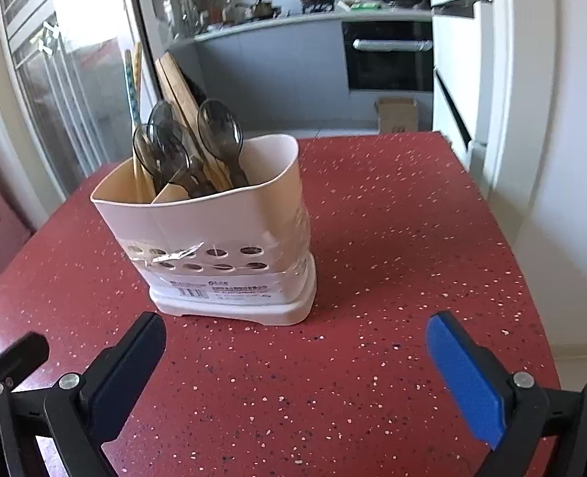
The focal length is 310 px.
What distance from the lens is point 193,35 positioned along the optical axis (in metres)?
1.86

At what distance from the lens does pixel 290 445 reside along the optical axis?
0.552 ft

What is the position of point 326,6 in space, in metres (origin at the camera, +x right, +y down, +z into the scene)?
(0.215, -1.490, 1.587)

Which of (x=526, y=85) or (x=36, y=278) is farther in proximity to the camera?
(x=36, y=278)

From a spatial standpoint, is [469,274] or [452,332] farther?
[469,274]

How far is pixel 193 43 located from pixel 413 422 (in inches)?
90.51

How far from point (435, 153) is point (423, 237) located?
0.662ft

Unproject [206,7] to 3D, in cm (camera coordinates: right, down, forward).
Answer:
(-69.6, -181.3, 187.7)

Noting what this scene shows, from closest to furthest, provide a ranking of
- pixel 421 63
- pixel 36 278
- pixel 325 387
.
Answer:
pixel 325 387 → pixel 36 278 → pixel 421 63

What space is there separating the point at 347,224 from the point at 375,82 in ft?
5.41

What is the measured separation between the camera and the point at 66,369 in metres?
0.22

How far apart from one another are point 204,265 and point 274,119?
1.98 meters

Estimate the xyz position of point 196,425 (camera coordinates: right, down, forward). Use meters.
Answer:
(-0.069, 0.134, 0.185)

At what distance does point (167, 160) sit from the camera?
0.23 metres

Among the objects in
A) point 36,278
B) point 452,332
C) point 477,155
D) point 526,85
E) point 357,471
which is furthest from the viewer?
point 477,155

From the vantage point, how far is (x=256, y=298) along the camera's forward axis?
23.1 cm

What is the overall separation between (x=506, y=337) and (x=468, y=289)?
57 millimetres

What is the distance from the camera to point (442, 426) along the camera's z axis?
15.8cm

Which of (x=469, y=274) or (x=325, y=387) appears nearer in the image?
(x=325, y=387)

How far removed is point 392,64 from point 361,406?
1824 millimetres

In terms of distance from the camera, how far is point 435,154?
42.3 centimetres

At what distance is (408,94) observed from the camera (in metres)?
1.62

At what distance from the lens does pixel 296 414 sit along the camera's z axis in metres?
0.19
